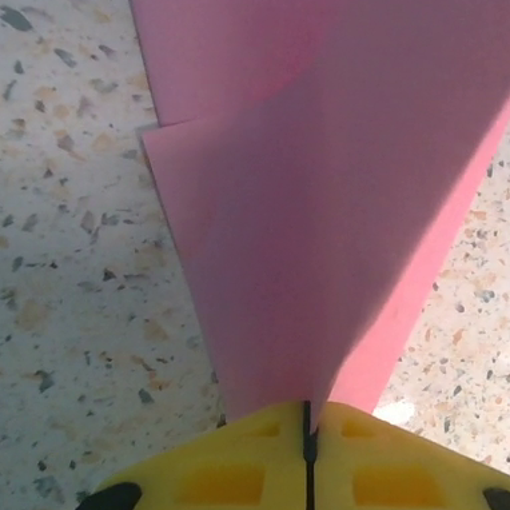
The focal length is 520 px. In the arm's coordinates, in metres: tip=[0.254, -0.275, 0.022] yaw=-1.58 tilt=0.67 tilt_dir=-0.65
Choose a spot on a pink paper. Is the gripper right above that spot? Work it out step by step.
Pink paper: at (338, 62)
Where the gripper would land: (285, 411)
Gap right in the image: about 0.011 m
Gap up in the image: about 0.073 m
Image right, in the arm's axes = (cos(yaw), sin(yaw)) = (cos(-1.58), sin(-1.58)) = (-0.009, -1.000)
Image up, in the arm's axes = (-sin(yaw), cos(yaw)) = (1.000, -0.009)
Move = gap right * image right + gap up * image up = 0.011 * (-0.009, -1.000) + 0.073 * (1.000, -0.009) = (0.073, -0.012) m
Goal = tip + move = (0.254, -0.275) + (0.073, -0.012) = (0.327, -0.287) m
Distance to move = sqrt(0.073^2 + (-0.012)^2) = 0.074 m
Lined up (within 0.02 m)? 0.074 >= 0.02, so no
